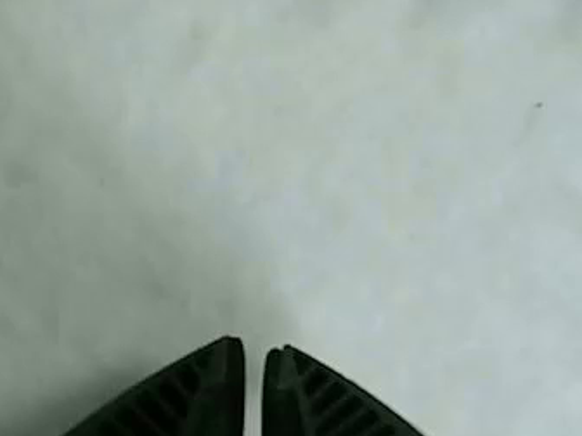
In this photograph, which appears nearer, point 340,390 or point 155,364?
point 340,390

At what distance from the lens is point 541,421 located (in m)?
0.147

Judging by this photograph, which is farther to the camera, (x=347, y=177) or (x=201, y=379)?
(x=347, y=177)

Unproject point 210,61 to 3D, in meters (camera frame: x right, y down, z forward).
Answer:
(-0.015, -0.029, 0.145)

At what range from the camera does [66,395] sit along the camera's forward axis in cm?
13.5

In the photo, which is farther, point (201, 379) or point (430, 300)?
point (430, 300)

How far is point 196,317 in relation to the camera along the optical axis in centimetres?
14.0

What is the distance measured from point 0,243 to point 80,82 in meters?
0.032

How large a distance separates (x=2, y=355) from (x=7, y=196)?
0.092 ft

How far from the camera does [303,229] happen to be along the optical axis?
0.144 metres

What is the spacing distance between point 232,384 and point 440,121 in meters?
0.066

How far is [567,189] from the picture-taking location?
153 mm

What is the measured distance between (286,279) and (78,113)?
0.048 meters

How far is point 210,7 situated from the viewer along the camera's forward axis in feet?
0.479

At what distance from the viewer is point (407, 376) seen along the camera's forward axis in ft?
0.474

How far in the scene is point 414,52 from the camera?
0.496ft

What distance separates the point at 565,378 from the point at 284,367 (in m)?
0.060

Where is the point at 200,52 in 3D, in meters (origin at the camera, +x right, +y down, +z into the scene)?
(-0.017, -0.030, 0.145)

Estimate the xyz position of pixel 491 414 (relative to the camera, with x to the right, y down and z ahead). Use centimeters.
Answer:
(3.7, 3.6, 14.6)

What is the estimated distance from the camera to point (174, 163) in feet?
0.466
